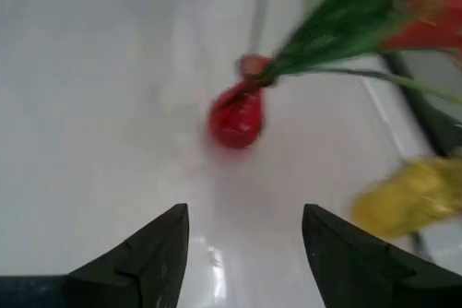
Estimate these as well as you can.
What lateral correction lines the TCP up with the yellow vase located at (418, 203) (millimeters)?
180mm to the right

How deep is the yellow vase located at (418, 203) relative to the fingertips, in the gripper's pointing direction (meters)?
about 0.158m

